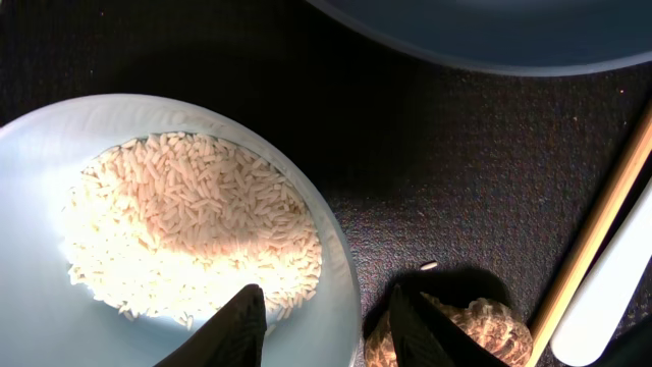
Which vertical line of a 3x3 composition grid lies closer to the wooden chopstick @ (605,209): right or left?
right
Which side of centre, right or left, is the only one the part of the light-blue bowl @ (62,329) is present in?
left
